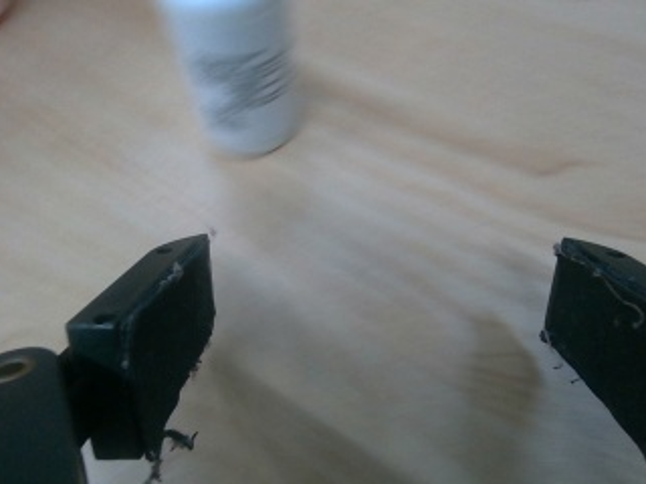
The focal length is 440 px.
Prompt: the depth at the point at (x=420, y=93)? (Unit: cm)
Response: The camera is 14.9 cm from the point at (x=420, y=93).

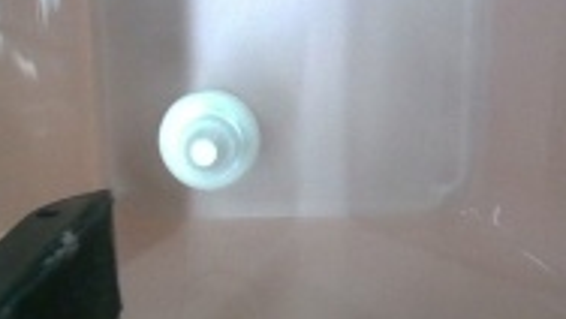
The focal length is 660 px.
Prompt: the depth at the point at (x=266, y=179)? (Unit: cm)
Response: The camera is 25.1 cm from the point at (x=266, y=179).

